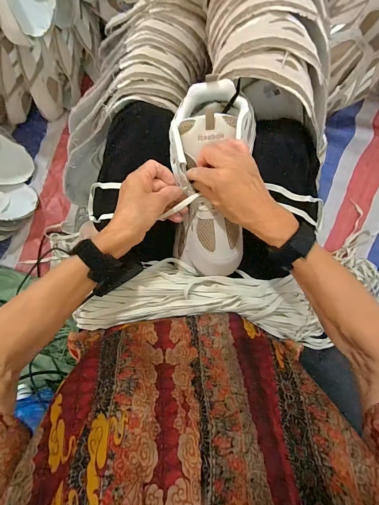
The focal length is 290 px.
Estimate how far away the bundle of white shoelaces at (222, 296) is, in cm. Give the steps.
Opposite edges: (72, 317), (328, 339)
Physical size ≈ 37.4 cm
Size in the image = √((328 - 72)² + (339 - 317)²) = 257 px
Distance from the camera = focal length · physical size / size in the image = 290 · 37.4 / 257 = 42.2 cm
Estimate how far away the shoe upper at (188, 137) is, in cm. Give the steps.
Opposite edges: (212, 81), (212, 276)
Physical size ≈ 27.5 cm
Size in the image = 276 - 81 = 195 px
Distance from the camera = focal length · physical size / size in the image = 290 · 27.5 / 195 = 40.9 cm
